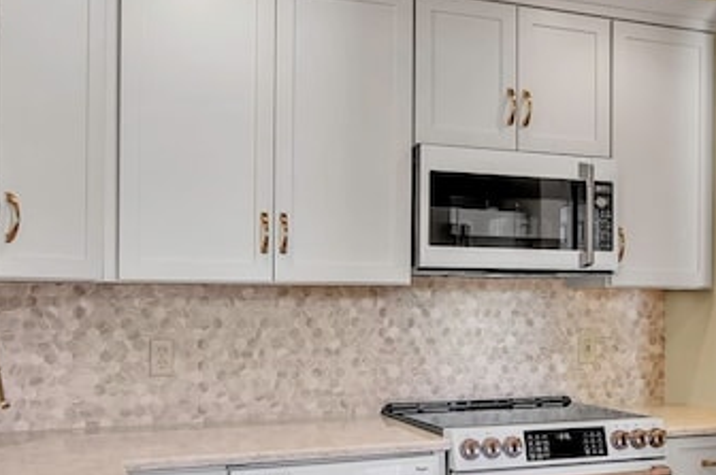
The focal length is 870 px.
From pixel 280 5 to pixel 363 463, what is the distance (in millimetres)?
1425

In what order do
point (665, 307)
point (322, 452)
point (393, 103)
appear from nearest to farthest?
1. point (322, 452)
2. point (393, 103)
3. point (665, 307)

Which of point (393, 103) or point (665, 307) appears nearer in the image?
point (393, 103)

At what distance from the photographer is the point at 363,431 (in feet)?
8.88

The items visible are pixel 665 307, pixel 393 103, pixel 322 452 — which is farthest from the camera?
pixel 665 307

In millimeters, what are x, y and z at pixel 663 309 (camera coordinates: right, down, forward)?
(1268, 300, 3514)

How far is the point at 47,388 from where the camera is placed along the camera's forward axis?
274 cm

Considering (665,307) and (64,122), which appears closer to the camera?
(64,122)

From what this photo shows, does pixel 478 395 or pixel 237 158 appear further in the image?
pixel 478 395

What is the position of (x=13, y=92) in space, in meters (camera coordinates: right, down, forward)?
(-0.88, -0.37, 2.35)

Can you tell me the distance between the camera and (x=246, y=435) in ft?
8.66

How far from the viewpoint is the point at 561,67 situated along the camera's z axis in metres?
3.08

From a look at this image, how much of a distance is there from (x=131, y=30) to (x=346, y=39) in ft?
2.15

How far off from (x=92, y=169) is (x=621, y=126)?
1.82 meters

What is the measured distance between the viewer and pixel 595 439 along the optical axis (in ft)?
8.76

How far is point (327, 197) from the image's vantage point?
2801 mm

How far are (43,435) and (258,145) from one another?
108 cm

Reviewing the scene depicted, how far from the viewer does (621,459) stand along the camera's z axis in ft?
8.81

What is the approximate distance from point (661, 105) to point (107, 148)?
6.43 ft

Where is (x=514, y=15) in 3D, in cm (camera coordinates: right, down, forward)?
(55, -76, 303)

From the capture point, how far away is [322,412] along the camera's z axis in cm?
301

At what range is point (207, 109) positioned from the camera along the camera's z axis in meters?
2.69

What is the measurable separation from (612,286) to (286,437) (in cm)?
137
